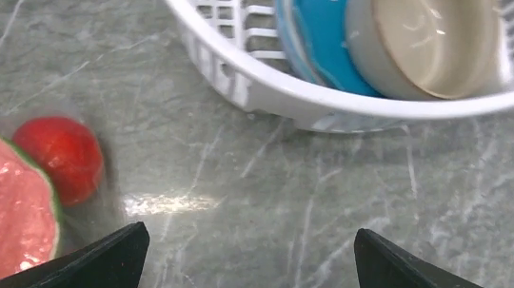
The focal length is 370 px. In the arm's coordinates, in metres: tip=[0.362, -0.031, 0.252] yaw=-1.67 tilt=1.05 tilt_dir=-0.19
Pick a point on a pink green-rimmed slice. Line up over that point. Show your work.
Pink green-rimmed slice: at (3, 212)
Going straight down, the gripper lands at: (221, 243)
Error right in the picture: about -0.159 m
Error up in the picture: about 0.017 m
Picture right, in the arm's axes = (cos(yaw), sin(yaw)) = (cos(-1.67), sin(-1.67)) = (-0.099, -0.995)
Picture up, in the arm's axes = (-sin(yaw), cos(yaw)) = (0.995, -0.099)
Move = error right * picture right + error up * picture up = -0.159 * (-0.099, -0.995) + 0.017 * (0.995, -0.099) = (0.033, 0.157) m
Target = tip + move = (0.362, -0.031) + (0.033, 0.157) = (0.395, 0.126) m
Length of the move = sqrt(0.033^2 + 0.157^2) = 0.160 m
Lined up before moving (within 0.02 m)? 0.160 >= 0.02, so no
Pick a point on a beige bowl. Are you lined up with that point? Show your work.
Beige bowl: at (428, 21)
Going straight down, the gripper lands at: (221, 243)
Error right in the picture: about 0.192 m
Error up in the picture: about 0.220 m
Picture right, in the arm's axes = (cos(yaw), sin(yaw)) = (cos(-1.67), sin(-1.67)) = (-0.099, -0.995)
Picture up, in the arm's axes = (-sin(yaw), cos(yaw)) = (0.995, -0.099)
Move = error right * picture right + error up * picture up = 0.192 * (-0.099, -0.995) + 0.220 * (0.995, -0.099) = (0.200, -0.213) m
Target = tip + move = (0.362, -0.031) + (0.200, -0.213) = (0.562, -0.244) m
Length of the move = sqrt(0.200^2 + (-0.213)^2) = 0.292 m
Lined up (within 0.02 m)? 0.292 >= 0.02, so no
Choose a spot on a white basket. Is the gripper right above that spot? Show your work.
White basket: at (341, 103)
Going straight down, the gripper lands at: (221, 243)
Error right in the picture: about 0.068 m
Error up in the picture: about 0.091 m
Picture right, in the arm's axes = (cos(yaw), sin(yaw)) = (cos(-1.67), sin(-1.67)) = (-0.099, -0.995)
Picture up, in the arm's axes = (-sin(yaw), cos(yaw)) = (0.995, -0.099)
Move = error right * picture right + error up * picture up = 0.068 * (-0.099, -0.995) + 0.091 * (0.995, -0.099) = (0.084, -0.077) m
Target = tip + move = (0.362, -0.031) + (0.084, -0.077) = (0.446, -0.108) m
Length of the move = sqrt(0.084^2 + (-0.077)^2) = 0.114 m
Lined up (within 0.02 m)? 0.114 >= 0.02, so no
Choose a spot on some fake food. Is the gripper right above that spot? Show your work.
Fake food: at (58, 156)
Going straight down, the gripper lands at: (221, 243)
Error right in the picture: about -0.138 m
Error up in the picture: about 0.068 m
Picture right, in the arm's axes = (cos(yaw), sin(yaw)) = (cos(-1.67), sin(-1.67)) = (-0.099, -0.995)
Picture up, in the arm's axes = (-sin(yaw), cos(yaw)) = (0.995, -0.099)
Move = error right * picture right + error up * picture up = -0.138 * (-0.099, -0.995) + 0.068 * (0.995, -0.099) = (0.081, 0.131) m
Target = tip + move = (0.362, -0.031) + (0.081, 0.131) = (0.443, 0.100) m
Length of the move = sqrt(0.081^2 + 0.131^2) = 0.154 m
Lined up (within 0.02 m)? 0.154 >= 0.02, so no
